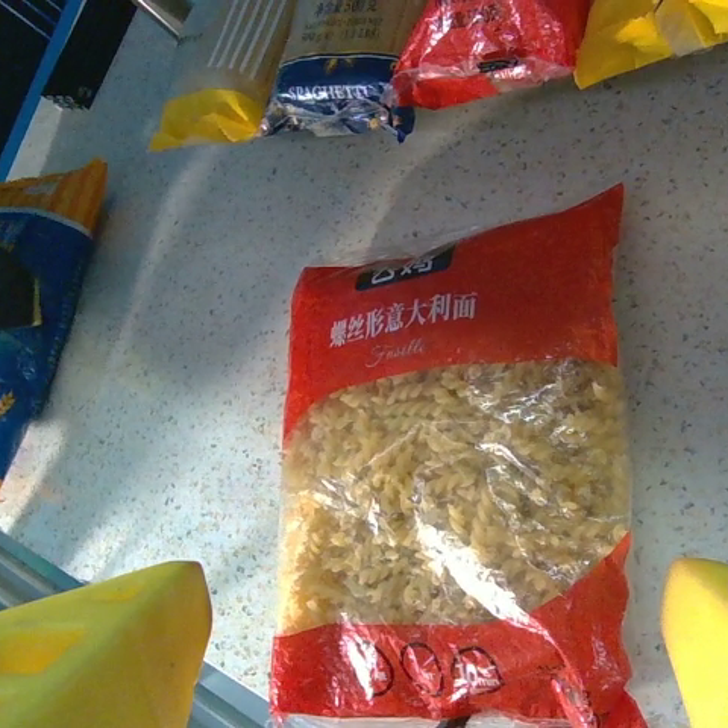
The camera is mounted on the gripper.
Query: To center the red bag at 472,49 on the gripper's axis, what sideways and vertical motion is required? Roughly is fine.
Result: right: 2 centimetres and up: 8 centimetres
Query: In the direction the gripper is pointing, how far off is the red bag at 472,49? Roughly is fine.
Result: 19 centimetres
